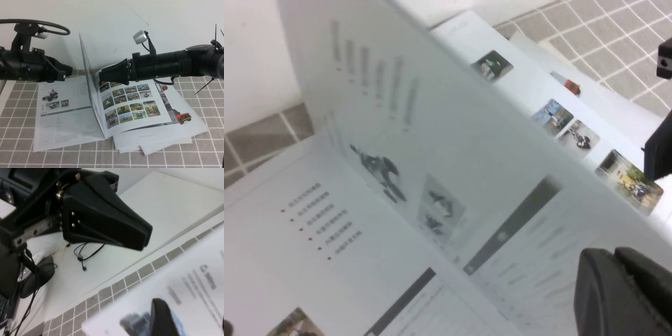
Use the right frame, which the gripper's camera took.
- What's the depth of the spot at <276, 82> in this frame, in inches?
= 14.1
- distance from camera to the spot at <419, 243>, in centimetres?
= 35.6
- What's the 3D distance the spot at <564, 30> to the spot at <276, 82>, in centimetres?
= 40.2
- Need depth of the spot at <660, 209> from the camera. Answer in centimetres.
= 39.8
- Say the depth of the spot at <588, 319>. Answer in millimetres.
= 101
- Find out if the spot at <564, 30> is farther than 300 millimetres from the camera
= Yes.
